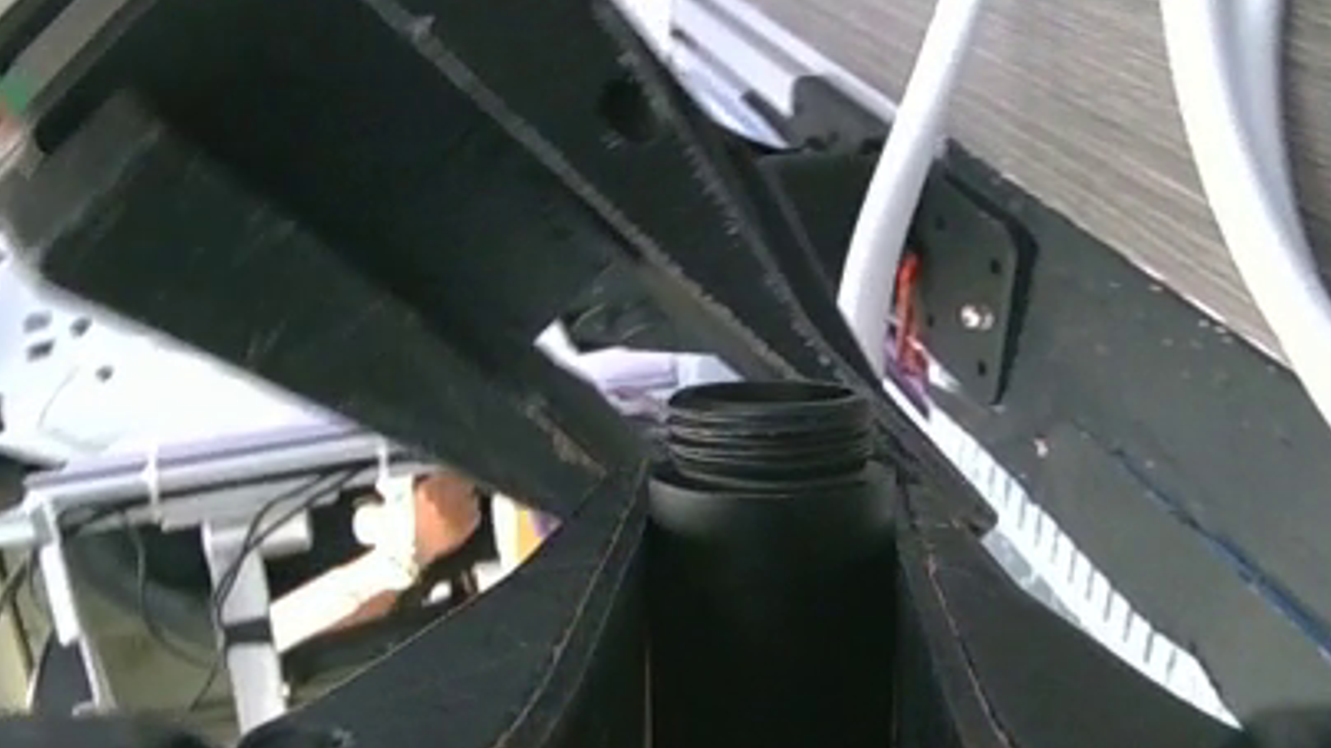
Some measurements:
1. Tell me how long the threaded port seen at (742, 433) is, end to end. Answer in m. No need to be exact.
0.02 m
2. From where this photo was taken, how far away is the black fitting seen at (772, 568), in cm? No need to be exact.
12 cm
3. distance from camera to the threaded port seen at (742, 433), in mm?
128 mm
